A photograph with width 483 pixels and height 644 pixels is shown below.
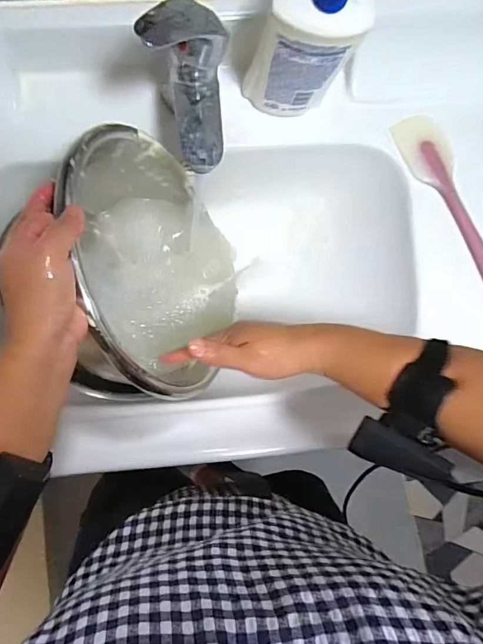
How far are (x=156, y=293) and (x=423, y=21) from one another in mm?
411

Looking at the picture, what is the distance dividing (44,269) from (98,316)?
61mm

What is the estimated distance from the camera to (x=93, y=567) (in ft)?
0.965

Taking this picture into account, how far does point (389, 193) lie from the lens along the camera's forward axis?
576mm

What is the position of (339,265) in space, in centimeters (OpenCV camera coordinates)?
(12.3, -6.9, 61.9)

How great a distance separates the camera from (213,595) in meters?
0.218

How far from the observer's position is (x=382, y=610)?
21.1 cm

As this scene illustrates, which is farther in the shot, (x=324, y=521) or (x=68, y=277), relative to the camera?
(x=324, y=521)

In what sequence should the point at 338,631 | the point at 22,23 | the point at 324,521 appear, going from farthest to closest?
1. the point at 22,23
2. the point at 324,521
3. the point at 338,631

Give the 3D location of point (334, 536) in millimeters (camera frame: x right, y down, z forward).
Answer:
(66, 159, 324)

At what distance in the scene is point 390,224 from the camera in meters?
0.580

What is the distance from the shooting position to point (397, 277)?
0.577 metres

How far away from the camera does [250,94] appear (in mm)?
529

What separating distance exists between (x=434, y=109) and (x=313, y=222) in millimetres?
175

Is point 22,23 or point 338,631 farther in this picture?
point 22,23

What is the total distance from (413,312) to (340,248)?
0.125 meters

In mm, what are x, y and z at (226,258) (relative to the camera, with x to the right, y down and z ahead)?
(-24, -76, 571)

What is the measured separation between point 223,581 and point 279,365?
0.194m

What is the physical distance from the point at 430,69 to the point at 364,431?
43.0cm

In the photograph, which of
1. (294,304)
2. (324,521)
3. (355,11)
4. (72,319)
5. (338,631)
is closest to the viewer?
(338,631)

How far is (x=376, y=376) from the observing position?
365 mm

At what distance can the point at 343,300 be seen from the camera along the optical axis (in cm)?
61.6
